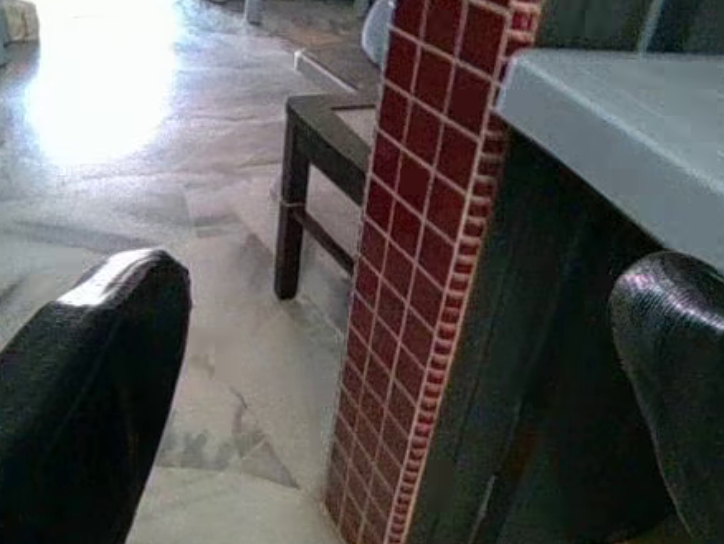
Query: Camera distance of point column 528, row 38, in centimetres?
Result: 46.9 centimetres or so.
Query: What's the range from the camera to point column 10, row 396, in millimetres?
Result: The camera is 63 millimetres from point column 10, row 396.
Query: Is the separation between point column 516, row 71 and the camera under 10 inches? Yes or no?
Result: no
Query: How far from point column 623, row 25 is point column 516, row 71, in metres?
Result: It's about 0.116 metres.
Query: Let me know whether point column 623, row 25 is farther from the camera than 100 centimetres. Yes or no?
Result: no
